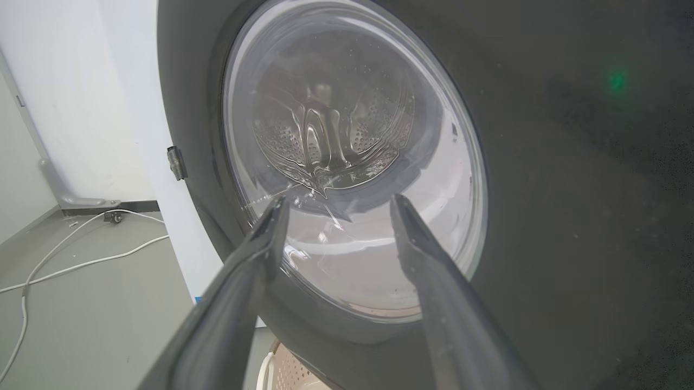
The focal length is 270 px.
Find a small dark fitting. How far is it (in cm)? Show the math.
Location: (177, 162)
Edge pixels: (171, 146), (181, 179)
Apparent span = sqrt((181 - 171)^2 + (179 - 146)^2) = 34 px
Real span: about 4.8 cm
Depth = focal length * real span / apparent span = 270 * 4.8 / 34 = 38.1 cm
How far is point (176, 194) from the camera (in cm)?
42.2
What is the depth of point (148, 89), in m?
0.345
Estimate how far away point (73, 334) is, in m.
0.607
